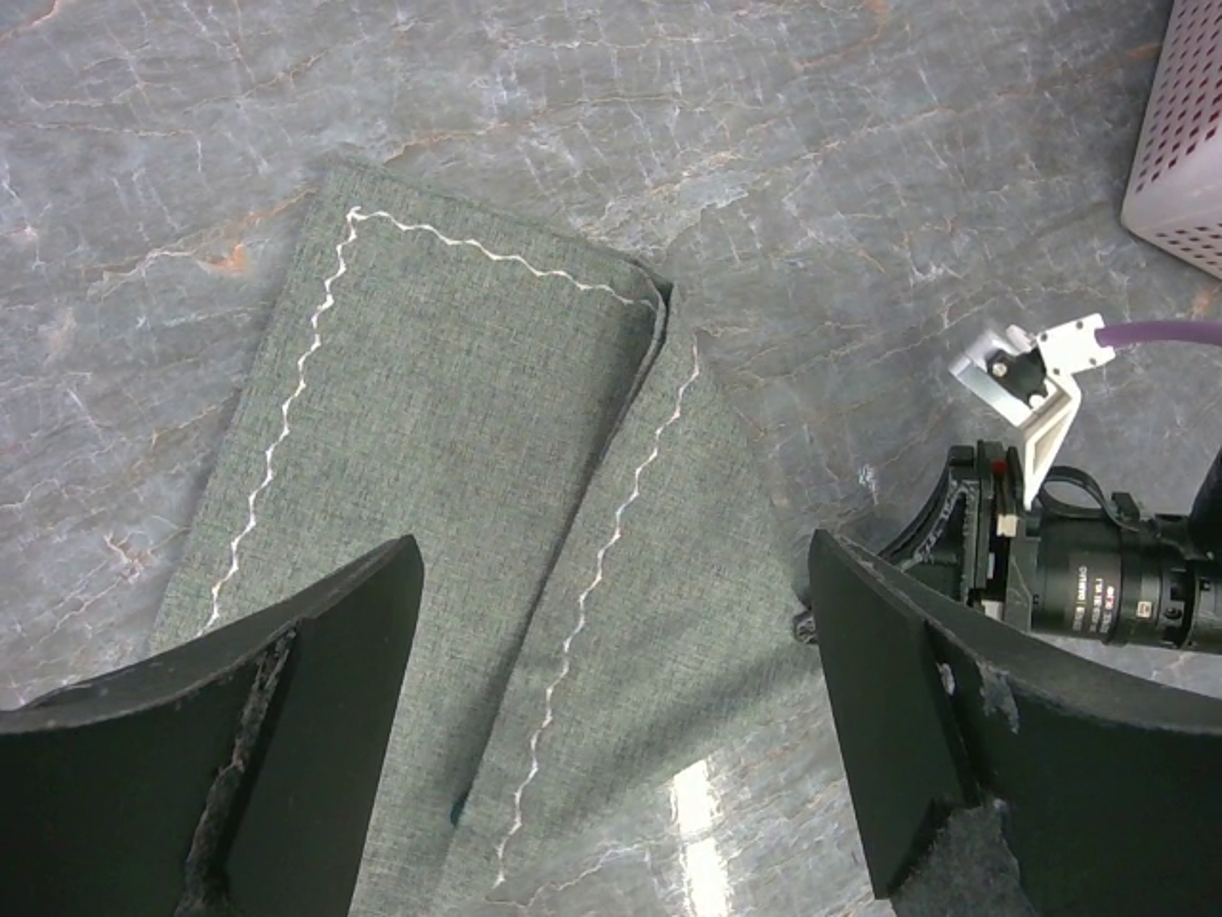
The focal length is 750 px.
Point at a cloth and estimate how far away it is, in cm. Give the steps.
Location: (478, 383)
Edge pixels: (288, 279), (626, 798)
Size in pixels = sqrt((626 - 288)^2 + (798 - 279)^2) = 619 px
Actual size: about 29.8 cm
Distance from the camera = focal length * actual size / size in pixels = 750 * 29.8 / 619 = 36.1 cm
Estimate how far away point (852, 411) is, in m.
0.414
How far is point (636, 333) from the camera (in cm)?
38.8
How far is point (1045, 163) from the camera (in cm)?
46.0
